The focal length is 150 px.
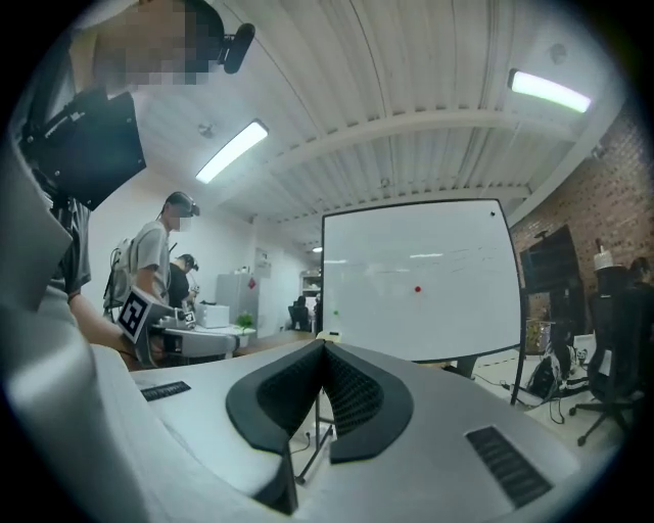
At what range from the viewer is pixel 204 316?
1680mm

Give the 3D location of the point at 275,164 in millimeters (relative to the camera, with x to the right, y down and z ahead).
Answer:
(-729, -1418, 2049)

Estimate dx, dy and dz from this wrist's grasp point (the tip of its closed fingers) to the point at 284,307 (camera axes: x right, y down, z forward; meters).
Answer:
(-1.161, 1.377, 4.270)

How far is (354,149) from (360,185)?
0.83 metres

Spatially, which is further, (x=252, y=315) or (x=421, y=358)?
(x=252, y=315)

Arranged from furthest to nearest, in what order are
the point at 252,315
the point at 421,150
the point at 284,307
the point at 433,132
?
1. the point at 284,307
2. the point at 252,315
3. the point at 421,150
4. the point at 433,132

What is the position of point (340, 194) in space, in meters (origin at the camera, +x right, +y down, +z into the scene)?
(0.342, -1.341, 3.036)

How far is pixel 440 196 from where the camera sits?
263.1 cm

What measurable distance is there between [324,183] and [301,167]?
1.811ft

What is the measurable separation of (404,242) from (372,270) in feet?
0.88

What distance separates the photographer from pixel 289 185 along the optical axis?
275.0 cm

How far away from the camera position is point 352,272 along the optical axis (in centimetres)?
98.3

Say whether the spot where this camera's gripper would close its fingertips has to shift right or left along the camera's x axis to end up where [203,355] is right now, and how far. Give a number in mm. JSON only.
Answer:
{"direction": "left", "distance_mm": 172}

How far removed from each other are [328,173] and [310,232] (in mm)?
2335

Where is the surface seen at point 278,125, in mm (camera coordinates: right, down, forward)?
(-583, -1721, 1565)

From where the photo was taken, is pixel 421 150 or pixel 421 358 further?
pixel 421 150

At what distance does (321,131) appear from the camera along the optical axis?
1687 millimetres

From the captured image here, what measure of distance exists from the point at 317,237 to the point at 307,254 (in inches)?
33.23

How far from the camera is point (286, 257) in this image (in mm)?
4669

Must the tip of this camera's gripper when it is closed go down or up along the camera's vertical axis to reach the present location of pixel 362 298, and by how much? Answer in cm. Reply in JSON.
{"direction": "down", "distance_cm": 18.8}

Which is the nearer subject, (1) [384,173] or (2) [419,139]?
(2) [419,139]

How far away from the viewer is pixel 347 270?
0.99 metres

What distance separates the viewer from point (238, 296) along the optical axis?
2432 mm

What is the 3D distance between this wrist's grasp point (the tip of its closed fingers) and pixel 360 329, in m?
0.88

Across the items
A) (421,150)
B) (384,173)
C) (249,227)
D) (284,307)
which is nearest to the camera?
(421,150)

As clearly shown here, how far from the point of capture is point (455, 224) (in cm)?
81.4

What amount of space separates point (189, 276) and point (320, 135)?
3.08 meters
